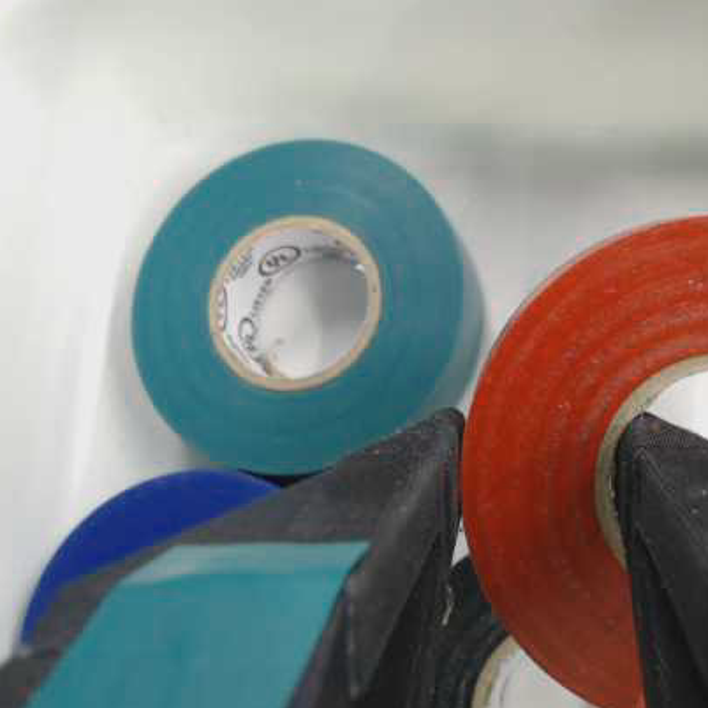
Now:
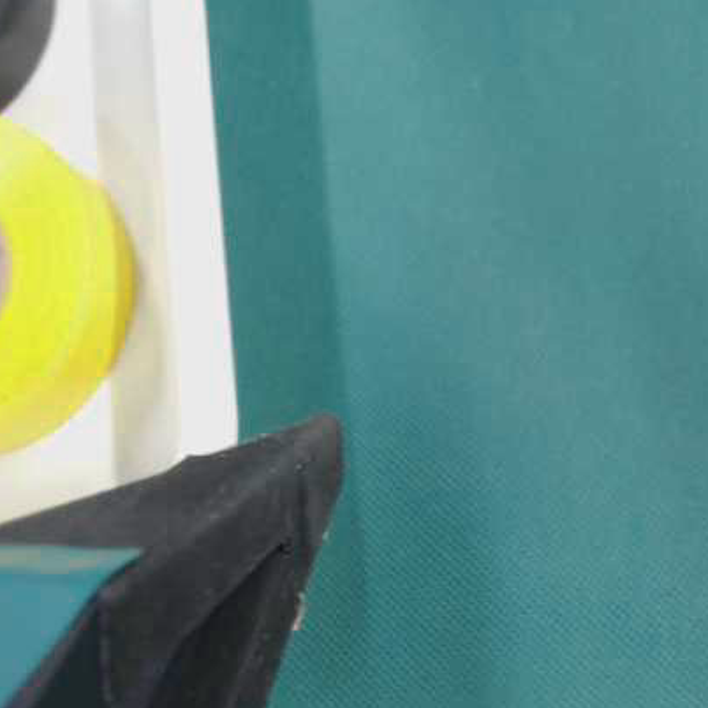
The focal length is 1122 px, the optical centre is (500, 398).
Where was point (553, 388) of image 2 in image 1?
out of view
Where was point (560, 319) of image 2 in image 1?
out of view
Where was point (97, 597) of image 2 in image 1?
on the gripper
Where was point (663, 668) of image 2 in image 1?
out of view
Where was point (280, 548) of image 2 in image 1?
on the gripper
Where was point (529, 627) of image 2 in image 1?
out of view
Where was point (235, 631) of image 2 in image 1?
on the gripper
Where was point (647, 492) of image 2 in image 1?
out of view
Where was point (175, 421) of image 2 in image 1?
out of view
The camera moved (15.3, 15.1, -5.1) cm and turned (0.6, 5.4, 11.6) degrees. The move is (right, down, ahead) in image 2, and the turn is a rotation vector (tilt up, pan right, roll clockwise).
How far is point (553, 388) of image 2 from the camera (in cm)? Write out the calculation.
Same point in image 1: out of view, so can't triangulate
Estimated depth ≈ 24.4 cm
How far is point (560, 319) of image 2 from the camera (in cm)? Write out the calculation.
Same point in image 1: out of view, so can't triangulate
Estimated depth ≈ 24.6 cm
